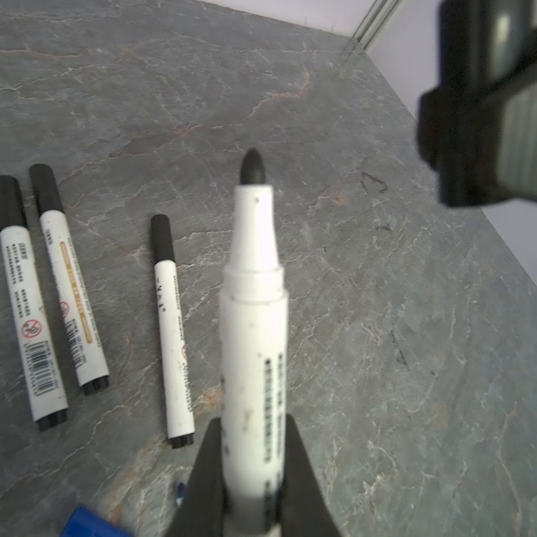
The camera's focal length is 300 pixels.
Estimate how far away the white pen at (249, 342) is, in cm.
6.0
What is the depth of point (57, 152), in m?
0.214
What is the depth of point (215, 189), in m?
0.263
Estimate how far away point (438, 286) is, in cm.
34.2
